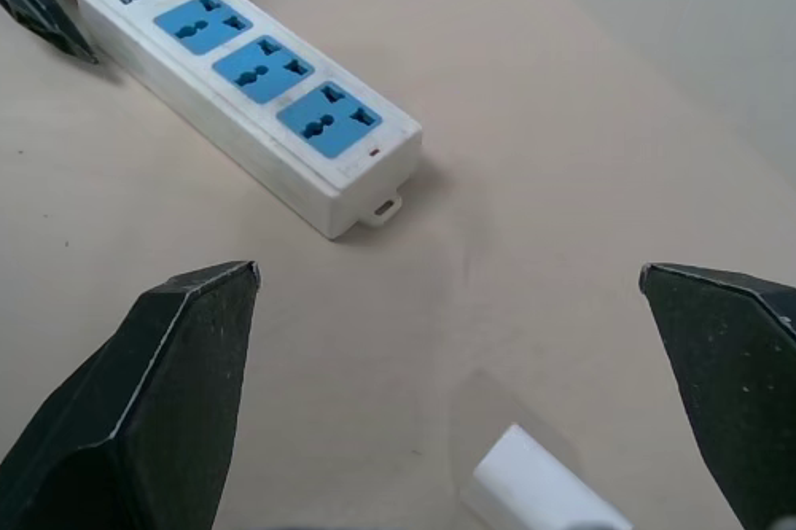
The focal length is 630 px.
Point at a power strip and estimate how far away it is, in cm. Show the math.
Position in the image: (311, 132)
Opposite edges: (206, 136), (290, 34)
Size in the image = √((290 - 206)² + (136 - 34)²) = 132 px
Real size ≈ 5.9 cm
Depth = focal length · real size / size in the image = 630 · 5.9 / 132 = 28.2 cm
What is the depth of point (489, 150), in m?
0.305
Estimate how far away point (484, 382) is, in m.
0.236
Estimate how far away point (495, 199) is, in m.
0.289
